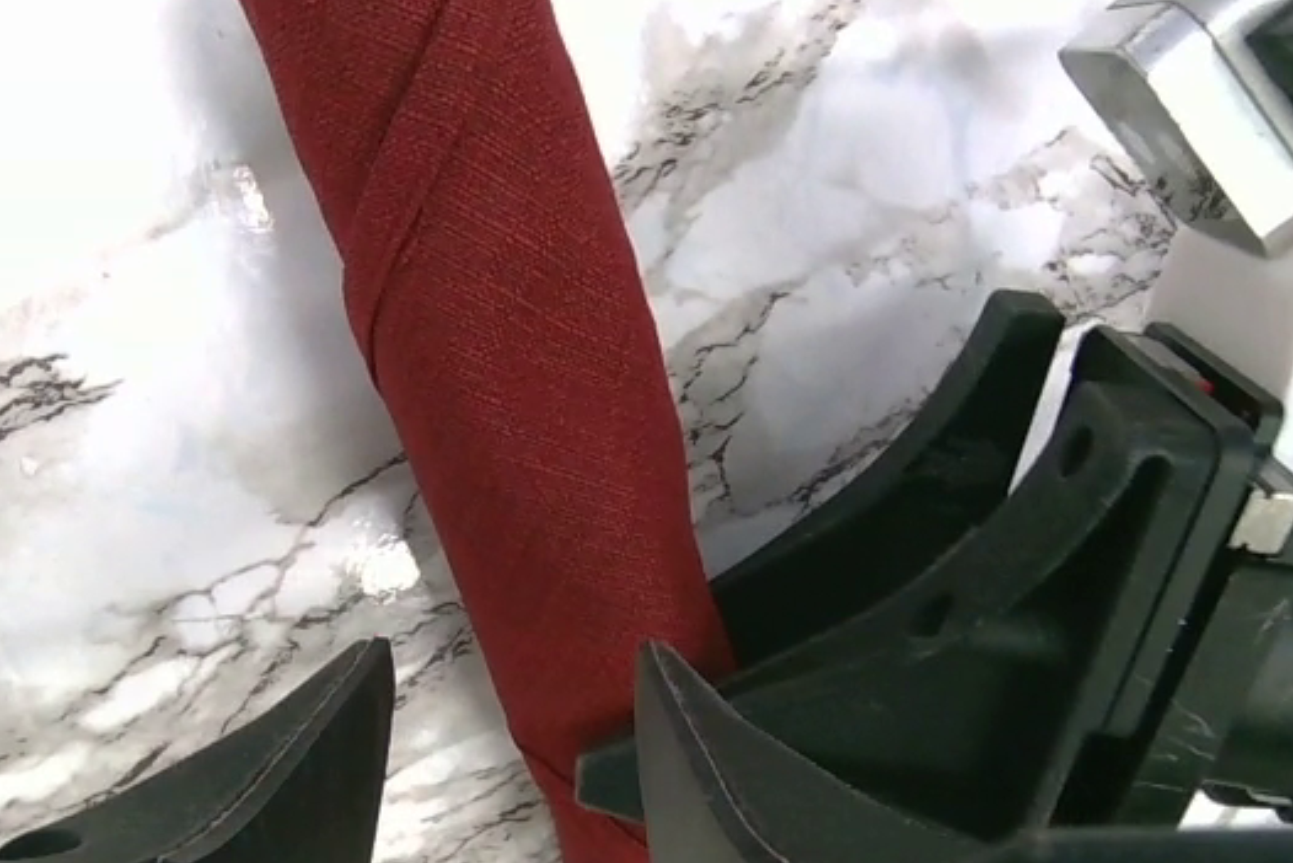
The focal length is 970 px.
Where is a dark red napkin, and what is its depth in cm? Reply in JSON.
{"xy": [416, 60], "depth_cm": 15.0}
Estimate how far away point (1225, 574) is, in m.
0.136
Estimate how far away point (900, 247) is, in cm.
24.0
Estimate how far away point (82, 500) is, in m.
0.180
